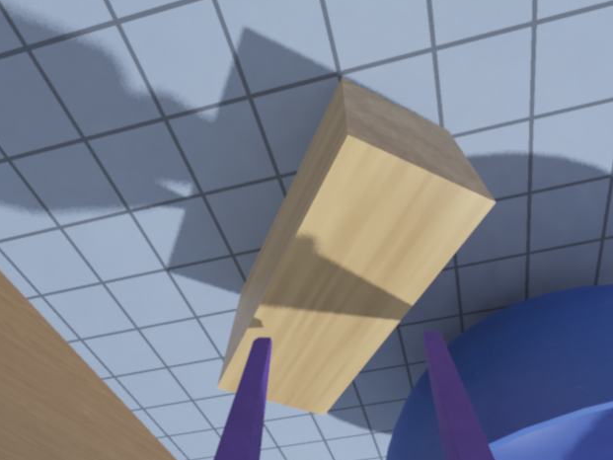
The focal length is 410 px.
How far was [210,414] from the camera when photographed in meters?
0.25

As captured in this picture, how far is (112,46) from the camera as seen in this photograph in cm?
13.5

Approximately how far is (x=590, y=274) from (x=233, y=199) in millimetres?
163

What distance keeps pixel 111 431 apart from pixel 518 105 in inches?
86.10

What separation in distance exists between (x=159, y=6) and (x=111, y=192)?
73 mm

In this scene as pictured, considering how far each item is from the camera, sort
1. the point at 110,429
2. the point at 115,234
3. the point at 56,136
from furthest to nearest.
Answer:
the point at 110,429
the point at 115,234
the point at 56,136

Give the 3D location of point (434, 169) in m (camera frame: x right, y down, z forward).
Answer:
(0.033, -0.015, 0.102)

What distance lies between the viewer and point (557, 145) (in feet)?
0.48

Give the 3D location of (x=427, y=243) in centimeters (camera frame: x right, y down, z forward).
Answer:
(3.4, 0.4, 11.1)

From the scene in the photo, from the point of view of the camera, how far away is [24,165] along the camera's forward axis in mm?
161

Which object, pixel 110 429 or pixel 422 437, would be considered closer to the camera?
pixel 422 437

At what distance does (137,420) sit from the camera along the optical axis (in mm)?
1823

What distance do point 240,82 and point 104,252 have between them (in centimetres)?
9.8

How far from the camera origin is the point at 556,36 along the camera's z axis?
4.92 inches

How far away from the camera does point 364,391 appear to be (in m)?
0.23

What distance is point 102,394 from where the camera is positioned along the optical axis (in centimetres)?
172.2
